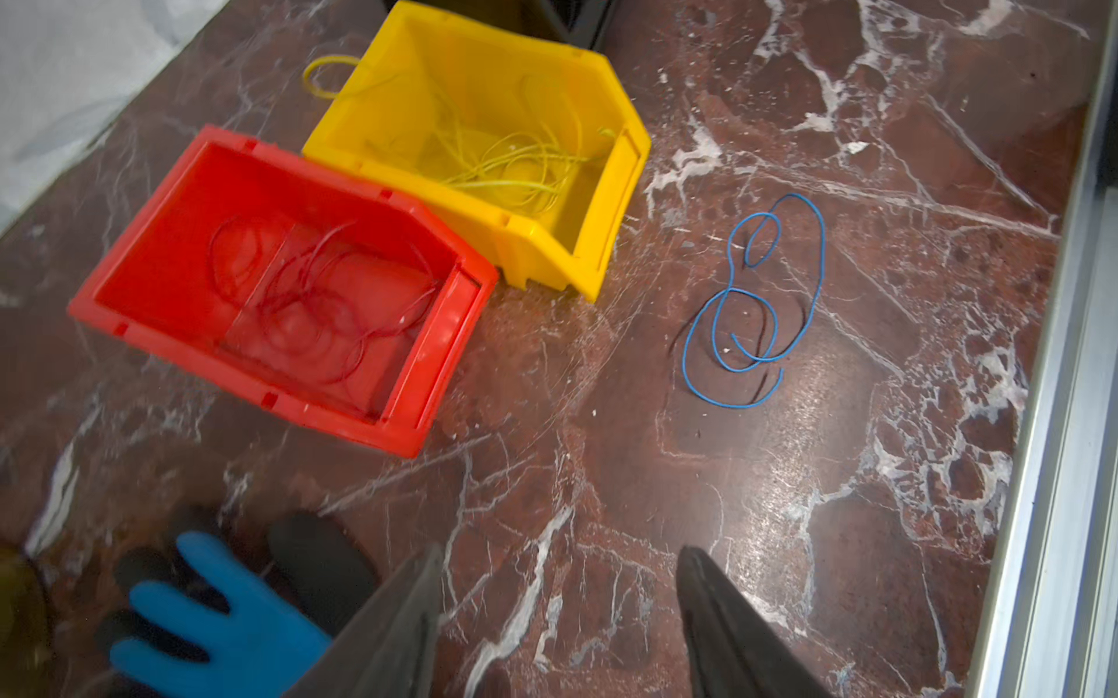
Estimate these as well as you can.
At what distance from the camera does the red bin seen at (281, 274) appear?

285 millimetres, roughly.

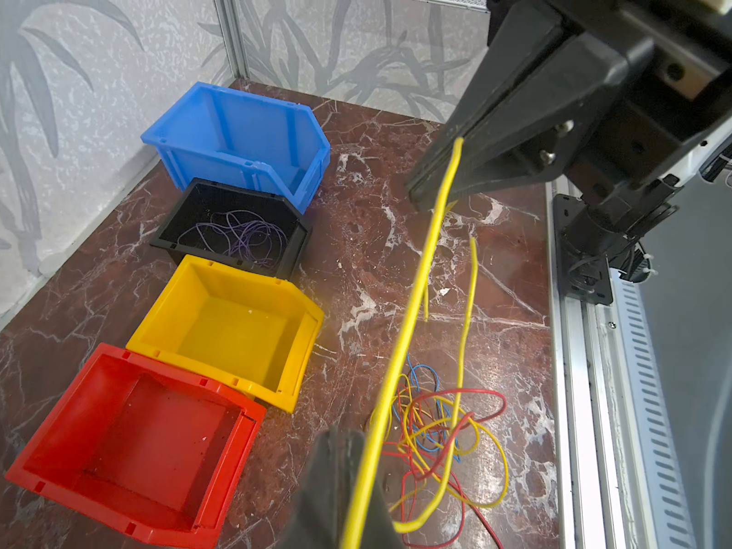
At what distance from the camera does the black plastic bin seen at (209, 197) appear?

468 millimetres, roughly.

